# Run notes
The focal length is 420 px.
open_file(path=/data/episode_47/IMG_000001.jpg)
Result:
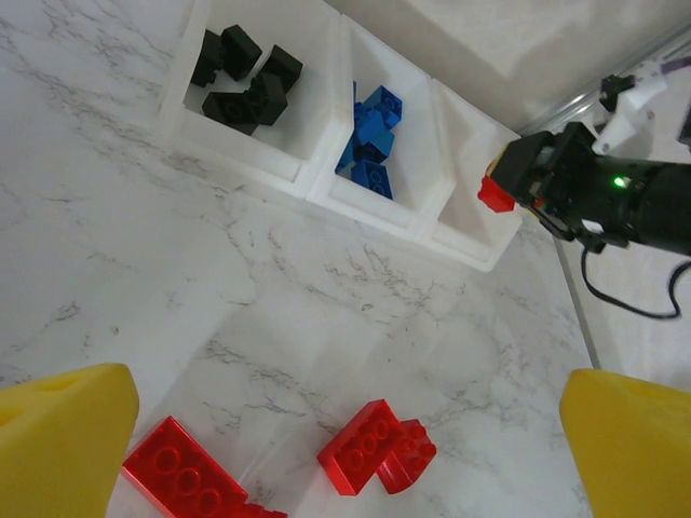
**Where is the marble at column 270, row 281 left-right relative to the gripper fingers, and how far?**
6.1 cm left

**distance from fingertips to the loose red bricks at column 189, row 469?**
17.3 cm

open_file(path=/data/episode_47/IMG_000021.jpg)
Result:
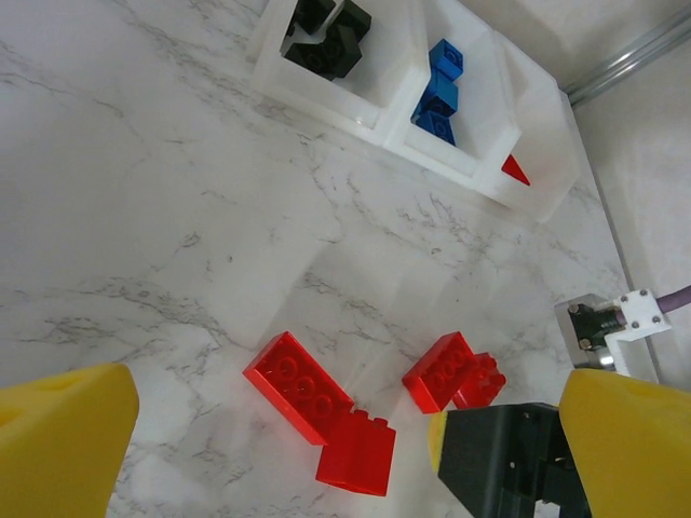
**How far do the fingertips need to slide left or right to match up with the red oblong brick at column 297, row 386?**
3.0 cm left

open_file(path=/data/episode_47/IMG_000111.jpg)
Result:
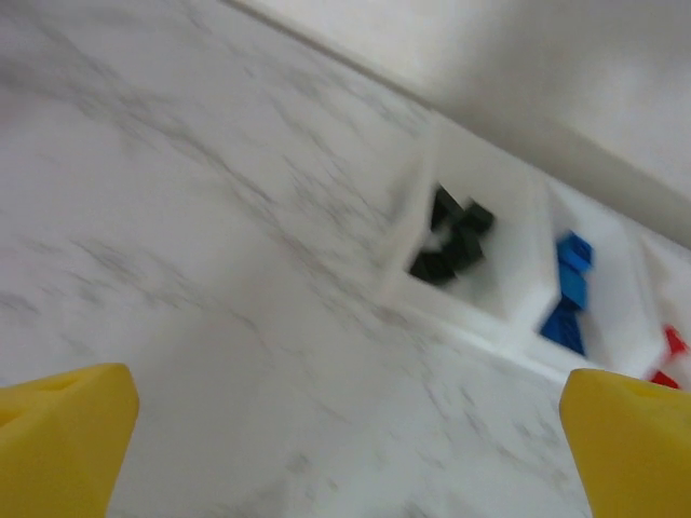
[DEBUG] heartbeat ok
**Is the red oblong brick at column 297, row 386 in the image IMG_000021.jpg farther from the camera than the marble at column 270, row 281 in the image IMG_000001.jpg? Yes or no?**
no

